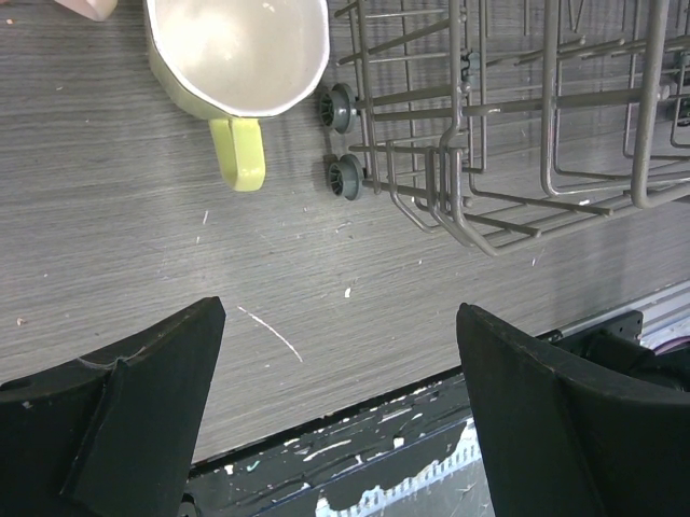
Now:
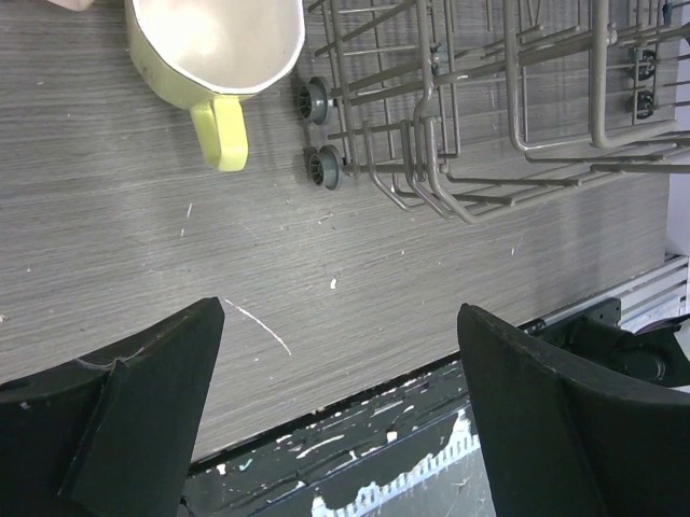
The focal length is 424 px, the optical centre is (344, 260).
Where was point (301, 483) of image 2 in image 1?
[306, 484]
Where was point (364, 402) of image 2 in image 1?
[373, 408]
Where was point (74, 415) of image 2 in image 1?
on the gripper
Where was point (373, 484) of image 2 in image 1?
[377, 487]
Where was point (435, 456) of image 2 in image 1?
[440, 462]
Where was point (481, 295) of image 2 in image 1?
[497, 306]
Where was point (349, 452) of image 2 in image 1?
[355, 457]
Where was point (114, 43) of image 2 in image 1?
[134, 47]
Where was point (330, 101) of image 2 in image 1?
[353, 111]
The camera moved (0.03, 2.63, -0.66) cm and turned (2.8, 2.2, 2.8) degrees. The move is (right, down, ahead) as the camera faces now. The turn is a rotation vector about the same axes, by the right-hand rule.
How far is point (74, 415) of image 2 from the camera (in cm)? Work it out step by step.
Match in image 1: it moves with the camera, so can't triangulate
Depth: about 6.8 cm
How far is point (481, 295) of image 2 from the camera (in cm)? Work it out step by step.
Match in image 1: (497, 306)
Lens distortion: small
Without the rotation = (497, 306) rotated by (-2.8, -2.2, -2.8) degrees = (482, 319)
Shift in y = 319 - 295 = 24 px
Pixels from centre = 319 - 260 = 59 px
Depth = (focal length * move down - pixels from centre * move ahead) / shift = (424 * 2.63 - 59 * (-0.66)) / 24 = (1115.12 - (-38.94)) / 24 = 1154.06 / 24 = 48.1 cm
